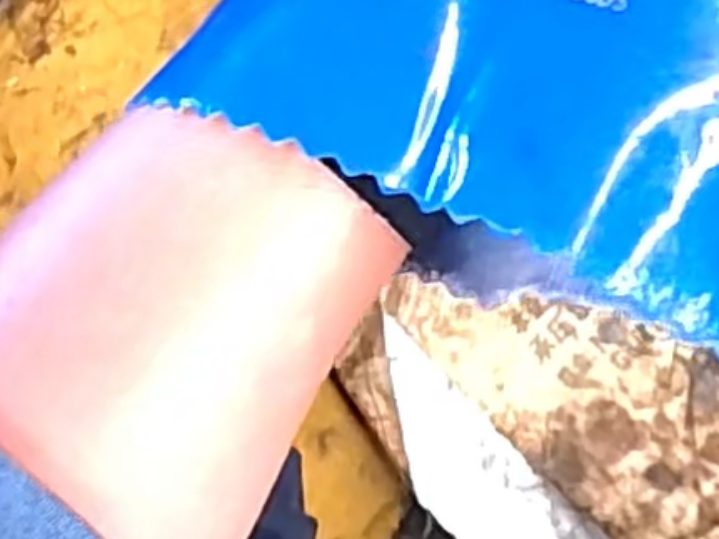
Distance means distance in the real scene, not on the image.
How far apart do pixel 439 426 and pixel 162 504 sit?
499mm

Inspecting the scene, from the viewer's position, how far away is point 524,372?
672 mm

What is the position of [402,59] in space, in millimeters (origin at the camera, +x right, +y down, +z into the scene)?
(6, -34, 174)

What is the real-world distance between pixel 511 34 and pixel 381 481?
53.1 cm

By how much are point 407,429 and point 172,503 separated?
1.581 ft

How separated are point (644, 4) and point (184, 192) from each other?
78mm

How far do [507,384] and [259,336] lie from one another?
505 millimetres

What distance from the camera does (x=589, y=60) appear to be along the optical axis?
0.171 metres

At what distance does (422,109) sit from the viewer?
0.173 metres

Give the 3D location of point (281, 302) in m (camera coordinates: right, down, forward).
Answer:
(-0.014, 0.006, 0.179)

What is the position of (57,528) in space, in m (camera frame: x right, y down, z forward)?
(-0.049, 0.042, 0.162)

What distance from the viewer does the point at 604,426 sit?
26.95 inches

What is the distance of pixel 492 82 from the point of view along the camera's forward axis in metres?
0.172

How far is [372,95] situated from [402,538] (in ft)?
1.808

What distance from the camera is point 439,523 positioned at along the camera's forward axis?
0.655m

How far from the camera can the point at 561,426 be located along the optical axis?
0.681 meters

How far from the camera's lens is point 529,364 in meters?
0.672

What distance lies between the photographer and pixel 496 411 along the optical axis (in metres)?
0.670
